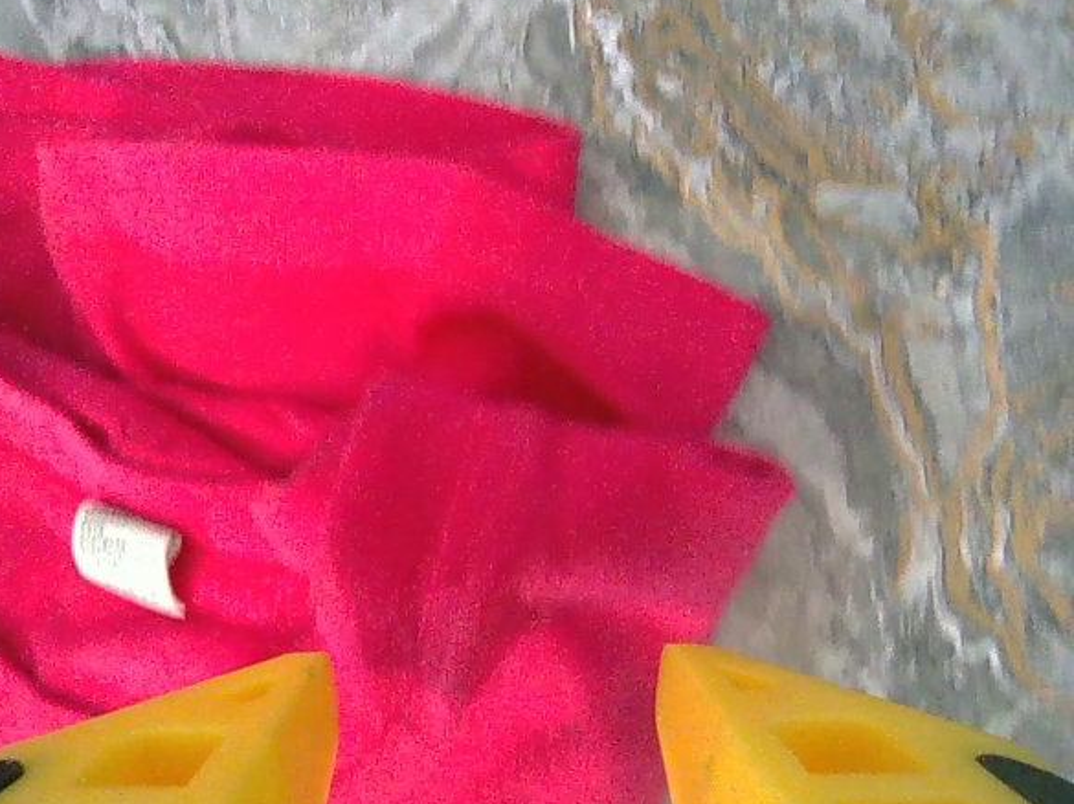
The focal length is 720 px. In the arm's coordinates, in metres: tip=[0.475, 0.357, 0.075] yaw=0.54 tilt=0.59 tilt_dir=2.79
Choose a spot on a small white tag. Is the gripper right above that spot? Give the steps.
Small white tag: at (129, 558)
Going straight down, the gripper lands at: (536, 646)
Offset right in the image ≈ -0.085 m
Offset up in the image ≈ 0.008 m
Image right, in the arm's axes = (cos(yaw), sin(yaw)) = (cos(0.54), sin(0.54)) = (0.858, 0.514)
Image up, in the arm's axes = (-sin(yaw), cos(yaw)) = (-0.514, 0.858)
Move = offset right × image right + offset up × image up = -0.085 × (0.858, 0.514) + 0.008 × (-0.514, 0.858) = (-0.077, -0.037) m
New position = tip + move = (0.475, 0.357) + (-0.077, -0.037) = (0.398, 0.320) m
Distance to move = √((-0.077)² + (-0.037)²) = 0.085 m
Lined up (within 0.02 m)? 0.085 ≥ 0.02, so no
